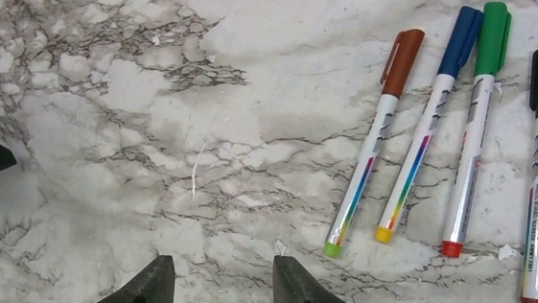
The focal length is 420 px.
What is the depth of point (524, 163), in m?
0.217
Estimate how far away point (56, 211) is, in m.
0.338
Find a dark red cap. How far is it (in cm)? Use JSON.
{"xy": [451, 247], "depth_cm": 21.7}
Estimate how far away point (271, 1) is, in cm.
28.9
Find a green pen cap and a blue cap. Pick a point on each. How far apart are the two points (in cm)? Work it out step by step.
Green pen cap: at (493, 37), depth ≈ 22.2 cm
Blue cap: at (470, 17), depth ≈ 22.9 cm
Offset across the image ≈ 1.7 cm
Depth offset = 22.9 − 22.2 = 0.7 cm
Distance = √(offset across the image² + depth offset²) = √(1.7² + 0.7²) = 1.8 cm
